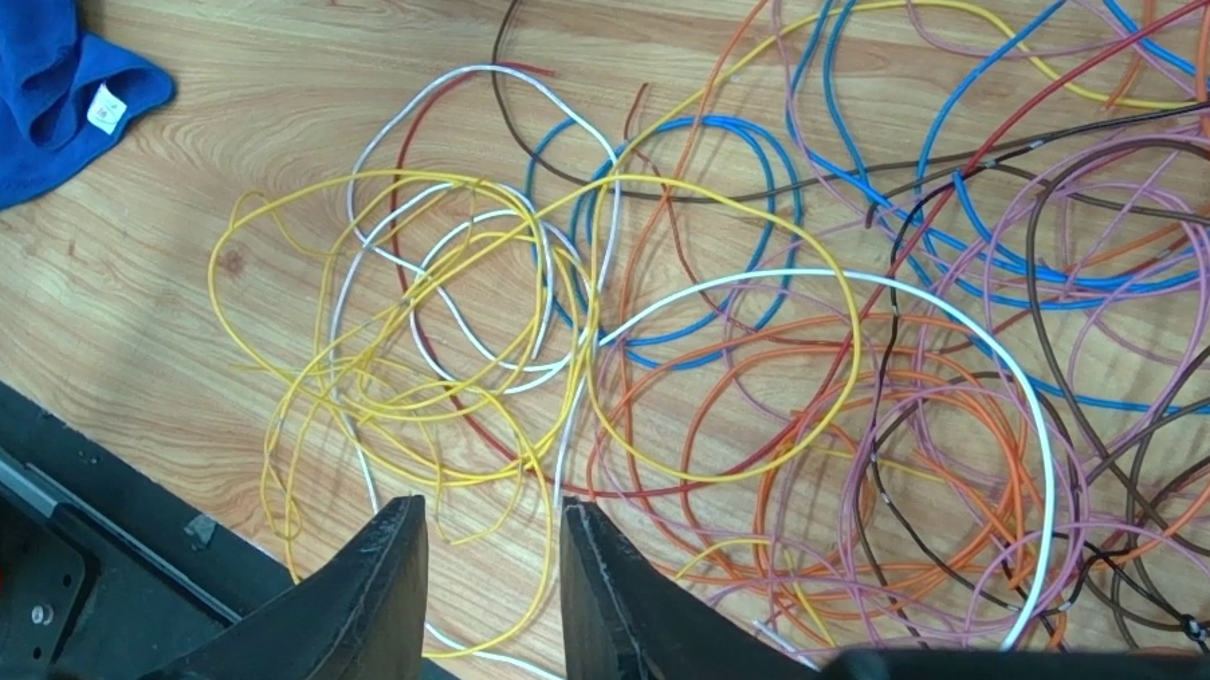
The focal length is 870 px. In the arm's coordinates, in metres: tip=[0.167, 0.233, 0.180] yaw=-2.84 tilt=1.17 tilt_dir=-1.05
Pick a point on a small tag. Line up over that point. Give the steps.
Small tag: at (106, 110)
Going straight down, the gripper lands at: (720, 571)
Error right in the picture ≈ -0.319 m
Error up in the picture ≈ 0.263 m
Picture right, in the arm's axes = (cos(yaw), sin(yaw)) = (cos(-2.84), sin(-2.84)) = (-0.955, -0.297)
Picture up, in the arm's axes = (-sin(yaw), cos(yaw)) = (0.297, -0.955)
Move = error right × picture right + error up × picture up = -0.319 × (-0.955, -0.297) + 0.263 × (0.297, -0.955) = (0.383, -0.156) m
Target = tip + move = (0.167, 0.233) + (0.383, -0.156) = (0.550, 0.077) m
Distance to move = √(0.383² + (-0.156)²) = 0.414 m
Lined up before the move (within 0.02 m)? 0.414 ≥ 0.02, so no
